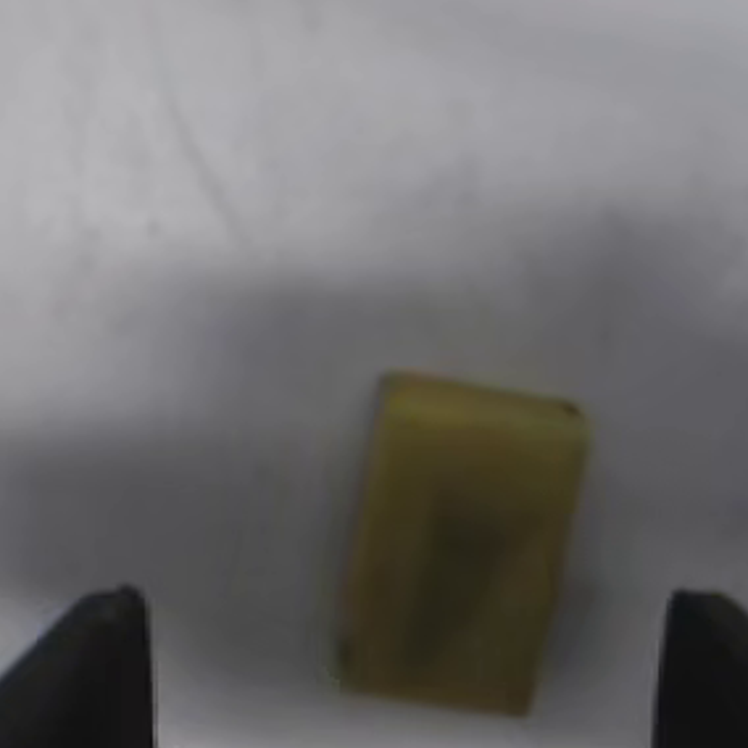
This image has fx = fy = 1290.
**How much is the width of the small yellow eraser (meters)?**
0.021

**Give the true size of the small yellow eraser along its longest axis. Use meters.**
0.033

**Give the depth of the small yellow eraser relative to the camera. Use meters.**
0.129

